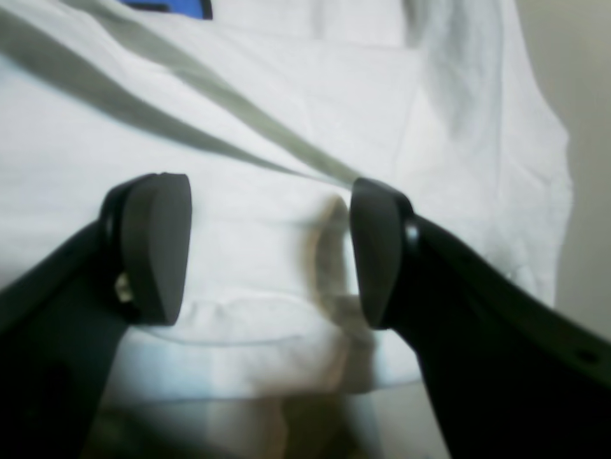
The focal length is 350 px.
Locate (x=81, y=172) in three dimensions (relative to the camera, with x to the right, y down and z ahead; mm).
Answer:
(-72, -18, 105)

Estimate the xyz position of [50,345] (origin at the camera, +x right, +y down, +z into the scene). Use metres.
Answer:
(-0.049, 0.022, 0.061)

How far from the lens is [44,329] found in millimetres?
60

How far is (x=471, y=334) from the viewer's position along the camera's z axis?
0.070 meters

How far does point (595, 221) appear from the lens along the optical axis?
0.558 feet

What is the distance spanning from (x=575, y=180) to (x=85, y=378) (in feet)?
0.656

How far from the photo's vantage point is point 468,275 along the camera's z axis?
0.238 feet

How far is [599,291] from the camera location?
0.170 meters

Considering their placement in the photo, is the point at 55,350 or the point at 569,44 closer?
the point at 55,350

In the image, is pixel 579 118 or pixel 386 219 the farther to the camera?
pixel 579 118

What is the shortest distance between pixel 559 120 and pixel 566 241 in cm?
5.3

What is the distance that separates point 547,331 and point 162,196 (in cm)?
8.2

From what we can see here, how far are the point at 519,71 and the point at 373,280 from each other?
12.9 centimetres

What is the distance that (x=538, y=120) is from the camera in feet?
0.535

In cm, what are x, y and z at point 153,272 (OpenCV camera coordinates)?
(-3.6, 1.0, 8.0)

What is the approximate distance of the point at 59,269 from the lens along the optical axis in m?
0.067

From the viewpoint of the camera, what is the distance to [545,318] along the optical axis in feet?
0.205

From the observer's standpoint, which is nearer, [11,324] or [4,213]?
[11,324]

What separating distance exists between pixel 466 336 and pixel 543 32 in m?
0.163

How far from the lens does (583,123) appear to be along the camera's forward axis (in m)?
0.170

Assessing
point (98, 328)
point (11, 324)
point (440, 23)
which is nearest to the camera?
point (11, 324)

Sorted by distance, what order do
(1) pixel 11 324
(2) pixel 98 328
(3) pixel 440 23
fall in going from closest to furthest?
(1) pixel 11 324 < (2) pixel 98 328 < (3) pixel 440 23
